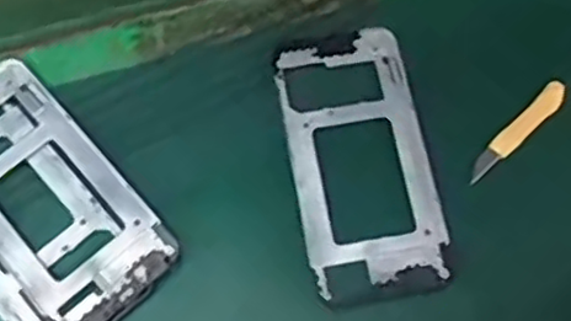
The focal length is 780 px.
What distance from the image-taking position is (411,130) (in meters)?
0.444

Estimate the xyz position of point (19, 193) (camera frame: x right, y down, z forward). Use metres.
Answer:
(-0.146, 0.018, 0.433)

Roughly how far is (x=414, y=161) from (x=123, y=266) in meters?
0.168

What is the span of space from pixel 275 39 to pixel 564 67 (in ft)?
0.569

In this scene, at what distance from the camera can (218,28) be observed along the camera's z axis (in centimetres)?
47.8

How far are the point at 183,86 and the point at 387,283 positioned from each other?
166 millimetres

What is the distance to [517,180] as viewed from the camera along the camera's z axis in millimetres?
435

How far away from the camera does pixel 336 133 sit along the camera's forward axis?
1.457 feet

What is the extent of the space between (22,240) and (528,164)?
27.9 cm

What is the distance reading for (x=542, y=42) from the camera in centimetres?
46.7

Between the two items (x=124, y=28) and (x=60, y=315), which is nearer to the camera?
(x=60, y=315)

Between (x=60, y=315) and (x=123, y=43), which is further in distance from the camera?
(x=123, y=43)

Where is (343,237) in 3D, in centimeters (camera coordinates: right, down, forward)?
(3.1, 4.2, 42.2)

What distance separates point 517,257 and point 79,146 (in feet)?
0.807

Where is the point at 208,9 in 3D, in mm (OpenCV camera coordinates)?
(-47, -93, 482)

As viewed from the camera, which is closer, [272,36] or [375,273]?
[375,273]

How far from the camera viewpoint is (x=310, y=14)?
0.480 metres

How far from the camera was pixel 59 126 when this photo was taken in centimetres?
44.3

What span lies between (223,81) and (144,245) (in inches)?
4.39

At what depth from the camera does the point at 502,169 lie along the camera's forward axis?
438mm

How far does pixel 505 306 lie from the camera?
0.409 metres
